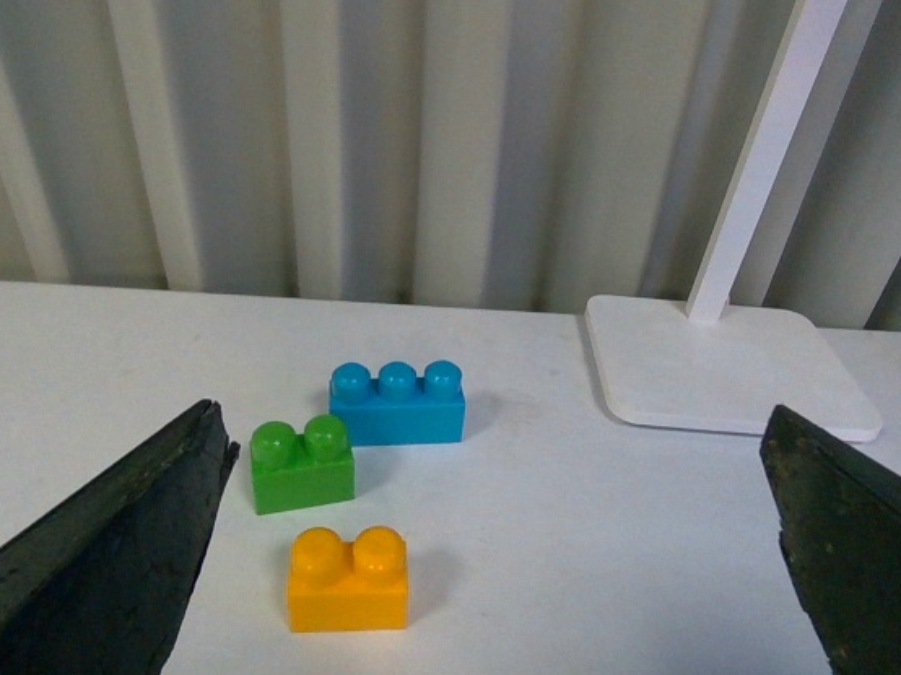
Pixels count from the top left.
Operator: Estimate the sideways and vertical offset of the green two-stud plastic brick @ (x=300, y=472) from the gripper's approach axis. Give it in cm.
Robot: Left: 8.9 cm and down: 22.9 cm.
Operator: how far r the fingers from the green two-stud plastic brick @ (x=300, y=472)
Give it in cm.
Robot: ~33.2 cm.
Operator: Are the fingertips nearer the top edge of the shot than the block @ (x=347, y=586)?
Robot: Yes.
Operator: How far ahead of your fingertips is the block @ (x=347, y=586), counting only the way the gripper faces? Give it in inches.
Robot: ~5.6 in.
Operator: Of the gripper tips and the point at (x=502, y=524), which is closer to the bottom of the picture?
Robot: The point at (x=502, y=524).
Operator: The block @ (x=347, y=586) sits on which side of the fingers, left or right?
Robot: Left.
